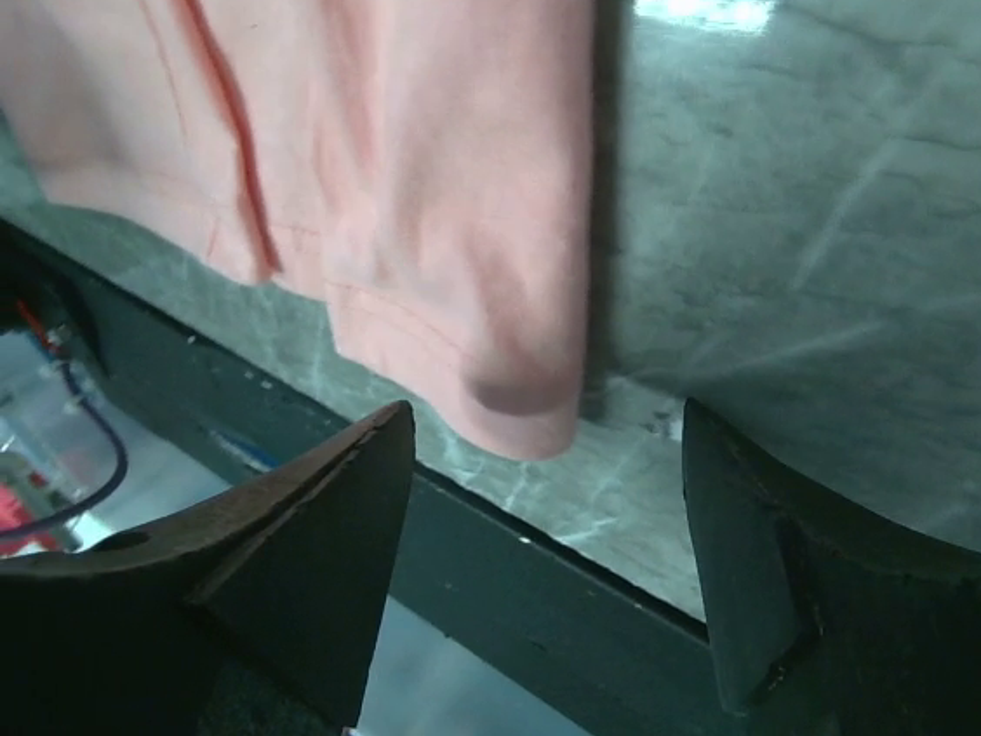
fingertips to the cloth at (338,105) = 8.1 cm
